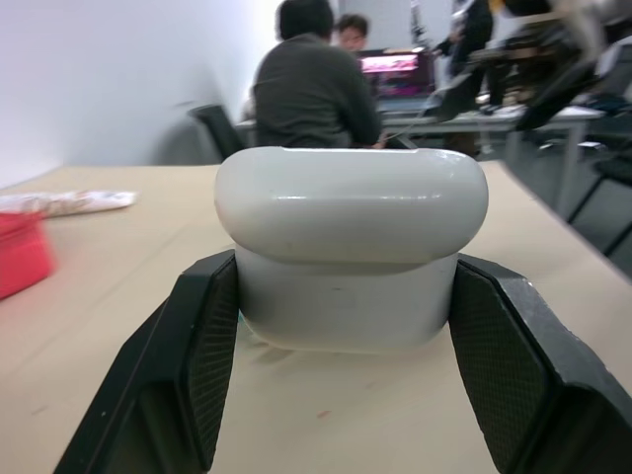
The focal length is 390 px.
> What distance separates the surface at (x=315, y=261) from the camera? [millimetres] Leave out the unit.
82
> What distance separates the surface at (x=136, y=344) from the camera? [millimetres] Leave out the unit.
65
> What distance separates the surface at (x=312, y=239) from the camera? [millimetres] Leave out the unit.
77
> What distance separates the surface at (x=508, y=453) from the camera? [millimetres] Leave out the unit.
67
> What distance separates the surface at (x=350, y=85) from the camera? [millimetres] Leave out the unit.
1023
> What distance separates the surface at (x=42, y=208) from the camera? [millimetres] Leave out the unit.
605
